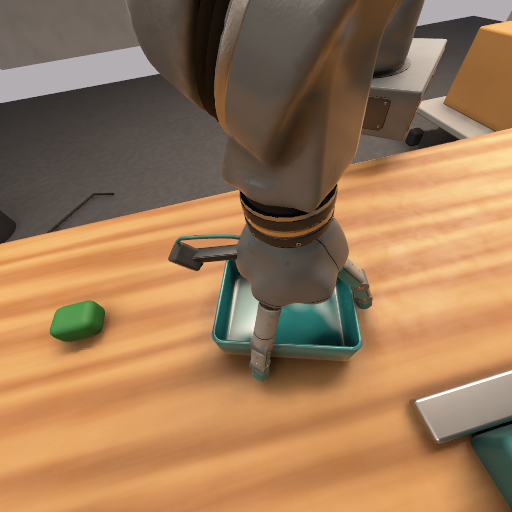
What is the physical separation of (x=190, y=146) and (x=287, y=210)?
7.302 ft

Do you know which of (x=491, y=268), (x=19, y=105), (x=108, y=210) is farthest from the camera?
(x=19, y=105)

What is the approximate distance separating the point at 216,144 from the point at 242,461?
218.3 cm

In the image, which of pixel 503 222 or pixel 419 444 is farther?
pixel 503 222

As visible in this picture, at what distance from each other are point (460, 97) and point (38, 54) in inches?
258.74

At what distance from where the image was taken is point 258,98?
6.6 centimetres

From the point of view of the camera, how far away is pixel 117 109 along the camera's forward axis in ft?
8.925

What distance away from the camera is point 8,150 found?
2.332m

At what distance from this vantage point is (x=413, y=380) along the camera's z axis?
24.3 centimetres

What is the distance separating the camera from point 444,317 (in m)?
0.278

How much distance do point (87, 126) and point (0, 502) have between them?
3.202 m

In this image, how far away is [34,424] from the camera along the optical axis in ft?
0.818

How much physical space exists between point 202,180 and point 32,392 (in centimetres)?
164.4

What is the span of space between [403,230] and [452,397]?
0.739ft

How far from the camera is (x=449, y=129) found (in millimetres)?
1419

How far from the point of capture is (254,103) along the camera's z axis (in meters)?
0.068

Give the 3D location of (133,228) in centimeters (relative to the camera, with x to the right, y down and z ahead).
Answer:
(-21.6, -4.8, 41.6)

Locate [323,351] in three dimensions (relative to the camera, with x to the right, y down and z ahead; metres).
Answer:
(0.066, 0.094, 0.232)

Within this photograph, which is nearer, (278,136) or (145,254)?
(278,136)

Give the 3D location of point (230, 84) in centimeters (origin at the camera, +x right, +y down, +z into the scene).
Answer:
(-0.7, -4.9, 6.8)

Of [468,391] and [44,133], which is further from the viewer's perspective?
[44,133]

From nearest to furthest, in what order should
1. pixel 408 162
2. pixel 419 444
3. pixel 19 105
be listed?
pixel 419 444 → pixel 408 162 → pixel 19 105

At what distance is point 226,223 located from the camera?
40.3cm
